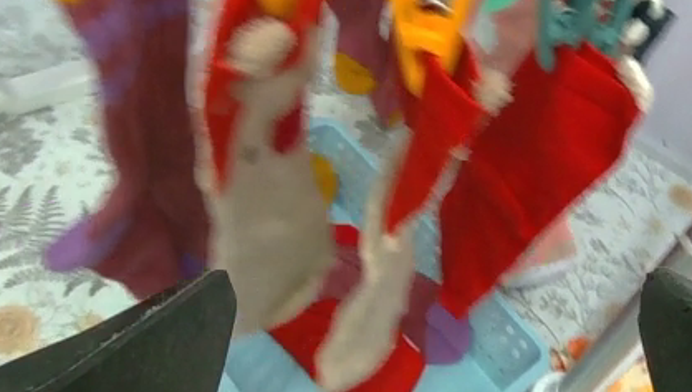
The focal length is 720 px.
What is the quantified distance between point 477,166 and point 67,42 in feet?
1.795

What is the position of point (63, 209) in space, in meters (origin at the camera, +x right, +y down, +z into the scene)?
(-0.239, 0.011, 0.648)

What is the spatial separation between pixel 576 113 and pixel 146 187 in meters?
0.197

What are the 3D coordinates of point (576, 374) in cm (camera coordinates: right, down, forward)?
(17.6, 13.6, 52.6)

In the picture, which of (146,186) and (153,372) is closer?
(153,372)

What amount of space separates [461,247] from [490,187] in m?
0.048

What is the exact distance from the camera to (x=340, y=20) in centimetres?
74.5

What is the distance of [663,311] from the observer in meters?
0.127

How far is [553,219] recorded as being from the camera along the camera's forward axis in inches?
14.57

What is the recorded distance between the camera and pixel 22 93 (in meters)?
0.721

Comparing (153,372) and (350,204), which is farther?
(350,204)

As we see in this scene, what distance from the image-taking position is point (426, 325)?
602mm

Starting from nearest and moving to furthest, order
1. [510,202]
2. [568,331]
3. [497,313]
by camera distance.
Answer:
[510,202] < [497,313] < [568,331]

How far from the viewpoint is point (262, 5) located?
0.216 metres

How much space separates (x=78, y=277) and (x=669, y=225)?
0.582 meters

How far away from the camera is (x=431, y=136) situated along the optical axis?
244 mm

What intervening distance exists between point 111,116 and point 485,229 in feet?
0.693

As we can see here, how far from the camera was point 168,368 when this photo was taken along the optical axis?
121 mm

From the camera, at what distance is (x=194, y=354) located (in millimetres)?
133

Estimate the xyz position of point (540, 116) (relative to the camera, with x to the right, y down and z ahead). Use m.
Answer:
(0.099, -0.040, 0.353)

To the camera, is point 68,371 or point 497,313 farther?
point 497,313

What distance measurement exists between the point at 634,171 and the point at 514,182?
18.89 inches

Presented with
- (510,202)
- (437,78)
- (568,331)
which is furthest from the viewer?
(568,331)
